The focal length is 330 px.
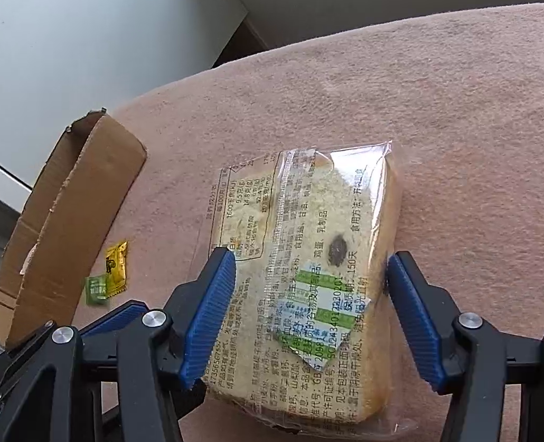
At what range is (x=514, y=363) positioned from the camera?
58 millimetres

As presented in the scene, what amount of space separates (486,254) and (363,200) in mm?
56

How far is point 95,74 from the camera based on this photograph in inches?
17.56

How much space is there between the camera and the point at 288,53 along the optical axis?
0.802 ft

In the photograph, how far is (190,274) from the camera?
0.19m

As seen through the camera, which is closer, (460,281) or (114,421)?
(114,421)

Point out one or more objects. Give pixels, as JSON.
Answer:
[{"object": "clear-wrapped bread pack", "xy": [306, 262]}]

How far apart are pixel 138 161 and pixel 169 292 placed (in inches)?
6.15

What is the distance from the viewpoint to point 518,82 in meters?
0.12

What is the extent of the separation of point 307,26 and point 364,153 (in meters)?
0.71

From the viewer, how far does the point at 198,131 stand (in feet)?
0.87

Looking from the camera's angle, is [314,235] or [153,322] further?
[314,235]

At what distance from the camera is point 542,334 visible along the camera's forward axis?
8.2 cm

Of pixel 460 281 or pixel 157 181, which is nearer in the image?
pixel 460 281

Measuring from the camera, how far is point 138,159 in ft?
0.98

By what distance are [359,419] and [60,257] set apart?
0.27 metres

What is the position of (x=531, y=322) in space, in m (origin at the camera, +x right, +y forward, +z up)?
(0.091, 0.086, -0.042)

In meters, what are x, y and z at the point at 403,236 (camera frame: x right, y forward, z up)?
(0.056, 0.132, -0.008)
